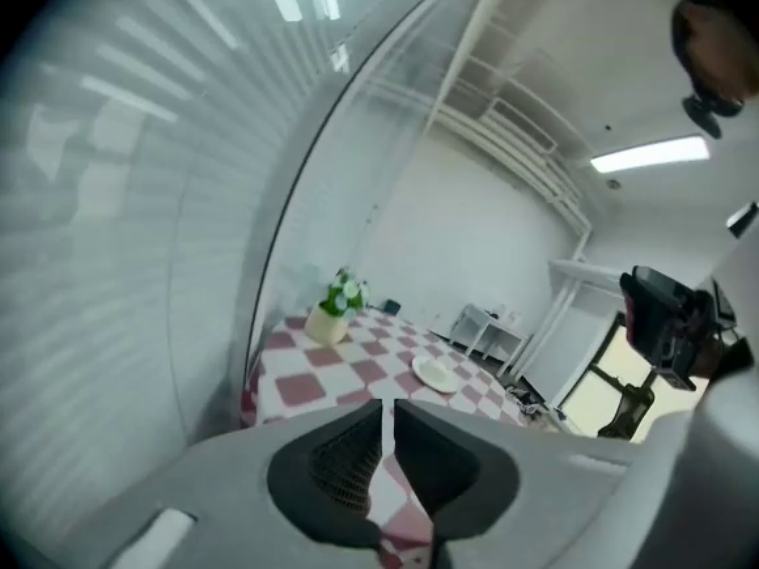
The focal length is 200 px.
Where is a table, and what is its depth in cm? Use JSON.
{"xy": [300, 369], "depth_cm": 36.3}
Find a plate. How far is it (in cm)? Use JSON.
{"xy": [436, 374], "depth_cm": 56.7}
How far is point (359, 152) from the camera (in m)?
0.50
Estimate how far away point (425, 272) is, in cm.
277.4
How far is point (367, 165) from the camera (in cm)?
65.6
